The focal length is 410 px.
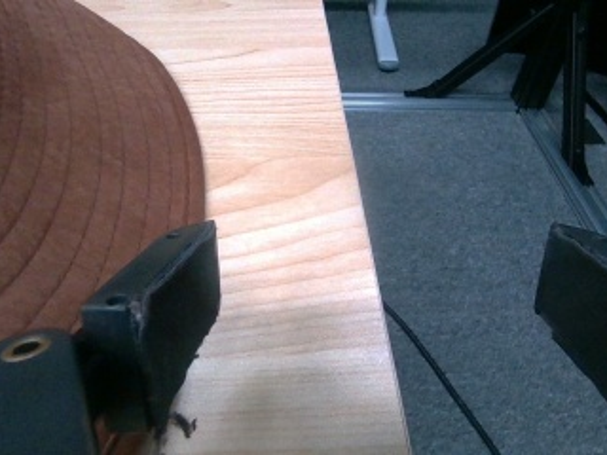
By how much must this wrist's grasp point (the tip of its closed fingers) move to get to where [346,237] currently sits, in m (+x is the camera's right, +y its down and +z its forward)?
(-0.002, -0.003, 0.039)

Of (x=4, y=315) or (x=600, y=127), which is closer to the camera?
(x=4, y=315)

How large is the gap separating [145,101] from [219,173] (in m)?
0.050

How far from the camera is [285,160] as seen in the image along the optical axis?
0.583ft

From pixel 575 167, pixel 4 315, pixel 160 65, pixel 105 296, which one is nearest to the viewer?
pixel 105 296

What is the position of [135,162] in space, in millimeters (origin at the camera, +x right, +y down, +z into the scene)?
(-63, -25, 162)

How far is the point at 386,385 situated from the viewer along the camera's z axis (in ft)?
0.380

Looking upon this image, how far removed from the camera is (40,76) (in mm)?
167

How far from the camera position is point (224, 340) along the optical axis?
0.415ft

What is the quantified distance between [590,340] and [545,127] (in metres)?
1.348

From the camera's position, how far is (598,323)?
0.235 ft

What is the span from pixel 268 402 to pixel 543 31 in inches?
53.63

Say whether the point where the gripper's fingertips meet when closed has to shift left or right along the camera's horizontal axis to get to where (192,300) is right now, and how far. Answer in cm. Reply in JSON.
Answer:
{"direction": "left", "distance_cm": 3.9}

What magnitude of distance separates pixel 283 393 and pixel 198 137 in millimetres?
117

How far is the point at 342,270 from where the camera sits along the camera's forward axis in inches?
5.56

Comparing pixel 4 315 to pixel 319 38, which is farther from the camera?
pixel 319 38

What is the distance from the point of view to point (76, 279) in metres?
0.125

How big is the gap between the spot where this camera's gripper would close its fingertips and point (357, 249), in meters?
0.035

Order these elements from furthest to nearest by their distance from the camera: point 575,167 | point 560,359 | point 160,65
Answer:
point 575,167 → point 560,359 → point 160,65

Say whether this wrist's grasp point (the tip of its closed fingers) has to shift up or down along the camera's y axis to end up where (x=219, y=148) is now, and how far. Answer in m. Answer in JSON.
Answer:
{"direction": "up", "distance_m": 0.041}

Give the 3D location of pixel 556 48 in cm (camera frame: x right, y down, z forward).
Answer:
(70.5, -50.0, 108.7)

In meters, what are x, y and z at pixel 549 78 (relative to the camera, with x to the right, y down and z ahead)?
(0.727, -0.441, 1.158)

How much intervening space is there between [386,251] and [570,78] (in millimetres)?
709

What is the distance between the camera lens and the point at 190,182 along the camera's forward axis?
0.164 meters

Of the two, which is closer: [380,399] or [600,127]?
[380,399]

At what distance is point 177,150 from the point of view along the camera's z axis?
174mm

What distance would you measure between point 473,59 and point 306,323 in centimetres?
128.4
